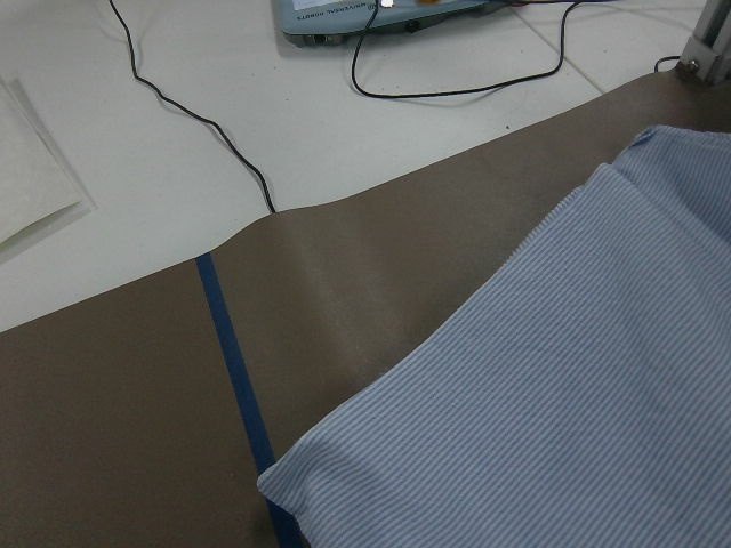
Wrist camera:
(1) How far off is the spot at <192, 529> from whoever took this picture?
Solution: 0.256 meters
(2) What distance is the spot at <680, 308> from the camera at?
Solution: 0.272 meters
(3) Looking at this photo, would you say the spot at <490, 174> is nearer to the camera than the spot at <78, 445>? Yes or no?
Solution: No
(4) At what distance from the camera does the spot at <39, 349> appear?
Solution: 0.318 meters
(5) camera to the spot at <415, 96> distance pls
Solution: 0.563 meters
